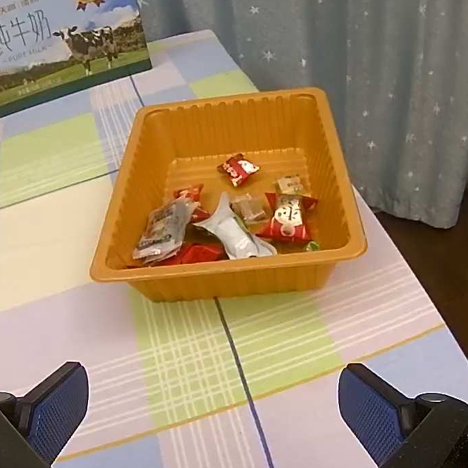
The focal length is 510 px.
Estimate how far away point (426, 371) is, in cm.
35.6
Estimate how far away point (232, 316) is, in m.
0.425
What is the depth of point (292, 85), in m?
1.102
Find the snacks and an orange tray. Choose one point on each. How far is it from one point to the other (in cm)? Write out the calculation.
Snacks: at (229, 220), depth ~ 46.8 cm
Orange tray: at (147, 146), depth ~ 54.6 cm
Offset in the image plane ~ 12.2 cm
Depth offset = 54.6 - 46.8 = 7.8 cm
Straight-line distance = sqrt(offset in the image plane**2 + depth offset**2) = sqrt(12.2**2 + 7.8**2) = 14.5 cm
